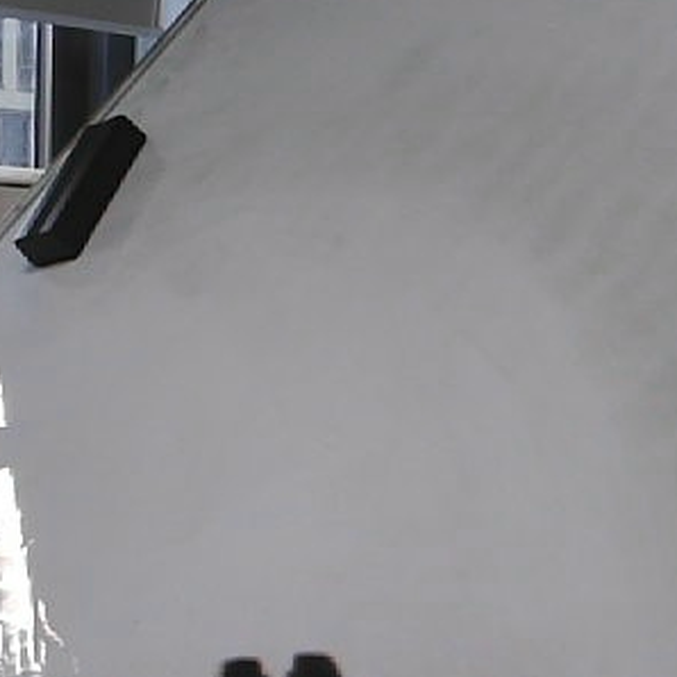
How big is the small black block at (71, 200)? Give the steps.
Physical size ≈ 12.1 cm
Edge pixels: (34, 264), (120, 117)
Size in pixels = √((120 - 34)² + (264 - 117)²) = 170 px
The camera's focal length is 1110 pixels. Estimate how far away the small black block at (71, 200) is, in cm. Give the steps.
Depth = focal length × physical size / size in pixels = 1110 × 12.1 / 170 = 79.0 cm
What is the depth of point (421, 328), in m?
0.499
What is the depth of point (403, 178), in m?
0.572
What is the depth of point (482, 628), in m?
0.393
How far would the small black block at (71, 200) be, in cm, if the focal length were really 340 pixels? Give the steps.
Depth = focal length × physical size / size in pixels = 340 × 12.1 / 170 = 24.2 cm
